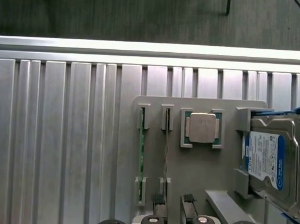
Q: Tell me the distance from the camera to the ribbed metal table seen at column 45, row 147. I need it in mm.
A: Approx. 363 millimetres.
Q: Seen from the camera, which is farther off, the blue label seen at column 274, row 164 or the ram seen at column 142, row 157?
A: The ram.
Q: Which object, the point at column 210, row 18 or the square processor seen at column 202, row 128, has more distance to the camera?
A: The point at column 210, row 18.
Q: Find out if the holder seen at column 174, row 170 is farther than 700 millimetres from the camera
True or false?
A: False.
